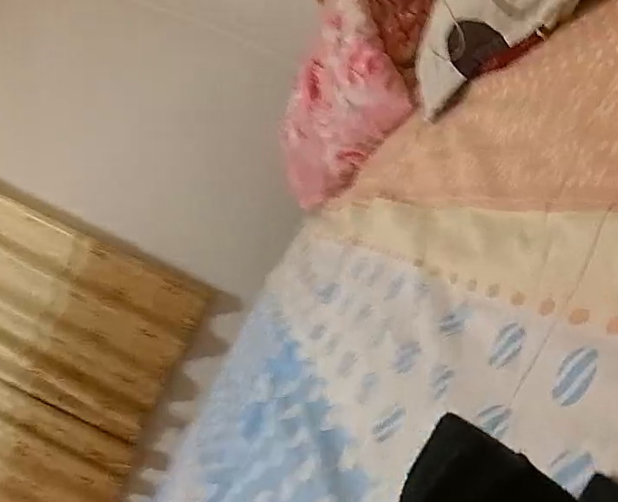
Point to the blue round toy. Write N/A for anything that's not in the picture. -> N/A
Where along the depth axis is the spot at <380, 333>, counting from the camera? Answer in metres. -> 0.466 m
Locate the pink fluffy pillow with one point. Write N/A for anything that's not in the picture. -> <350, 83>
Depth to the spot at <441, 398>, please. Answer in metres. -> 0.316 m
